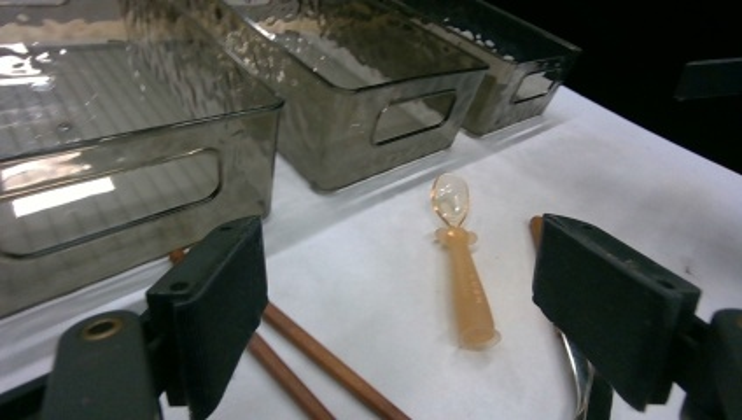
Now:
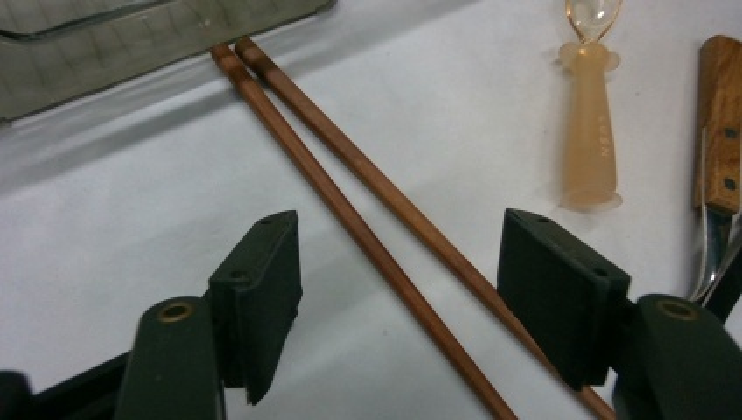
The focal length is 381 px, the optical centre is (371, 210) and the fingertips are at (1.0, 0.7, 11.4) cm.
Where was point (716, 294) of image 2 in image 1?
[592, 406]
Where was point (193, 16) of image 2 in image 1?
[156, 231]
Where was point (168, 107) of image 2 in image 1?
[127, 302]
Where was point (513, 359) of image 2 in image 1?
out of view
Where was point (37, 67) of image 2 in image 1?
[10, 280]
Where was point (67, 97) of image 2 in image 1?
[33, 302]
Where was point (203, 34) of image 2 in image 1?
[164, 243]
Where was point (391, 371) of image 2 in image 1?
out of view
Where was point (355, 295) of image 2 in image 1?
out of view
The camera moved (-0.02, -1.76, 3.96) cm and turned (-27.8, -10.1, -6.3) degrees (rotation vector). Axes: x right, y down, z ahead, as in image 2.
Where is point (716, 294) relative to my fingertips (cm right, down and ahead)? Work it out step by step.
Same point in image 1: (592, 406)
Lens distortion: small
Corrected for the turn = (592, 406) rotated by (27.8, 10.1, 6.3) degrees = (641, 241)
Disparity in x = 641 - 716 = -75 px
Pixels from centre = 641 - 371 = 270 px
Depth = (focal length · move right - pixels from centre · move ahead) / disparity = (381 · (-0.02) - 270 · 3.96) / (-75) = (-7.62 - 1069.2) / (-75) = -1076.82 / (-75) = 14.4 cm
Right of the camera ≈ 13.2 cm
Down from the camera ≈ 3.2 cm
From the fingertips = (right, down, depth) - fingertips = (13.2, 3.2, 14.4) - (1.0, 0.7, 11.4) = (12.2, 2.5, 3.0) cm
Would the fingertips close on that exact spot? no
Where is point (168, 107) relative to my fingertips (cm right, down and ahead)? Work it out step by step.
Same point in image 1: (127, 302)
Lens distortion: small
Corrected for the turn = (127, 302) rotated by (27.8, 10.1, 6.3) degrees = (212, 91)
Disparity in x = 212 - 168 = 44 px
Pixels from centre = 212 - 371 = -159 px
Depth = (focal length · move right - pixels from centre · move ahead) / disparity = (381 · (-0.02) - (-159) · 3.96) / 44 = (-7.62 - (-629.64)) / 44 = 622.02 / 44 = 14.1 cm
Right of the camera = (x - centre x) · depth / focal length = (168 - 371) · 14.1 / 381 = -7.5 cm
Down from the camera = (y - centre y) · depth / focal length = (107 - 210) · 14.1 / 381 = -3.8 cm
From the fingertips = (right, down, depth) - fingertips = (-7.5, -3.8, 14.1) - (1.0, 0.7, 11.4) = (-8.5, -4.5, 2.7) cm
Would the fingertips close on that exact spot? no
